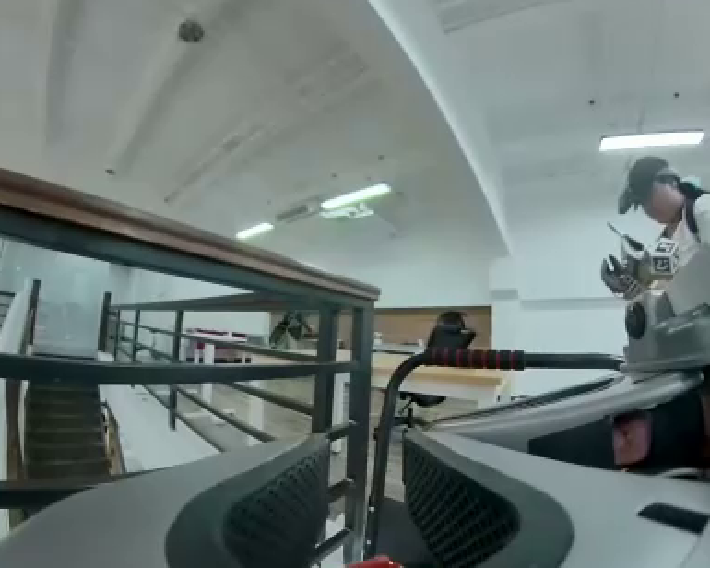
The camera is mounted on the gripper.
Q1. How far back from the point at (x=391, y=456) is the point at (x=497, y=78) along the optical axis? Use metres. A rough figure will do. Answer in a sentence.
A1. From the camera, the point at (x=497, y=78) is more distant than the point at (x=391, y=456) by 0.6 meters.

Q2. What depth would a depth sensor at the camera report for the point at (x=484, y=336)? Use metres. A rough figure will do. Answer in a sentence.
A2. Seen from the camera, the point at (x=484, y=336) lies at a depth of 3.9 meters.

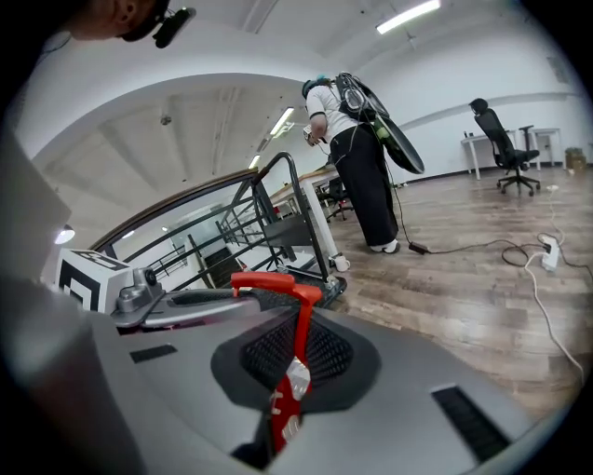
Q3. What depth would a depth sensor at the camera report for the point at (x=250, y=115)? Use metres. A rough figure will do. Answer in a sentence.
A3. Seen from the camera, the point at (x=250, y=115) lies at a depth of 3.1 meters.

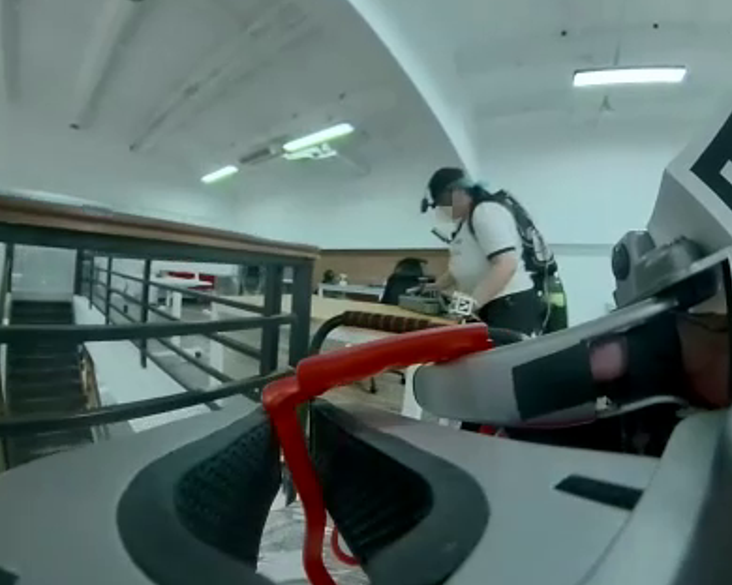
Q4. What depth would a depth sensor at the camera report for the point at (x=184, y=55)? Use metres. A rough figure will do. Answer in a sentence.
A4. Seen from the camera, the point at (x=184, y=55) lies at a depth of 2.3 meters.

